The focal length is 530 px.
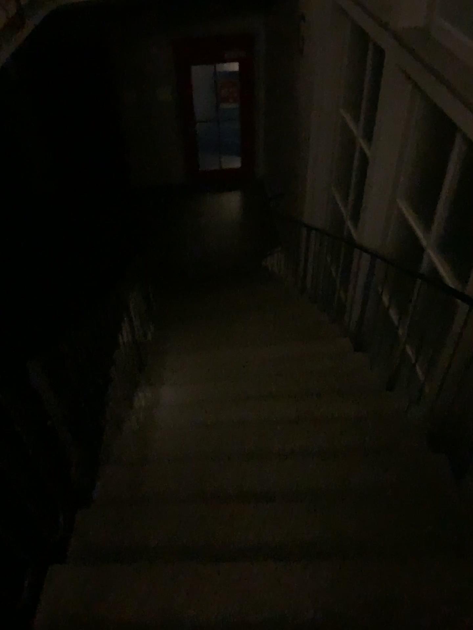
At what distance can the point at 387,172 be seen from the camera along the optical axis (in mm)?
3869

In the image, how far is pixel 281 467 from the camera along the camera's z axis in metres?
2.47

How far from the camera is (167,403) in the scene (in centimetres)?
327

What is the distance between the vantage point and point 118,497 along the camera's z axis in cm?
227

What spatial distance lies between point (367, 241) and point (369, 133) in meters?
0.94

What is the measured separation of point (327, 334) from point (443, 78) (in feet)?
7.34

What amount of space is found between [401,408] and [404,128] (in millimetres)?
1936

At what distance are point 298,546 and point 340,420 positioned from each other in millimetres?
1047

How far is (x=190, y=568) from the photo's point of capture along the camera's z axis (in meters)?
1.81

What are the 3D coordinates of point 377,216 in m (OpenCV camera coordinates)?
(1.08, -0.70, 4.05)

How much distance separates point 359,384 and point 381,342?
1.01ft

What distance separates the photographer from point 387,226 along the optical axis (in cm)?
398

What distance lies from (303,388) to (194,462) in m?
1.09

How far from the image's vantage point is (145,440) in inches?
109

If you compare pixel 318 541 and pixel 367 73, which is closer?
pixel 318 541

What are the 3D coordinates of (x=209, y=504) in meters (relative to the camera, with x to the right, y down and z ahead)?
(-0.11, 0.82, 2.20)

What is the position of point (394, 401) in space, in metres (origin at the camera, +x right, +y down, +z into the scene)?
(0.92, 0.54, 3.06)

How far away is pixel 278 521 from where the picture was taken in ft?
6.86

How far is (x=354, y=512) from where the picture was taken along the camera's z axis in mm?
2143
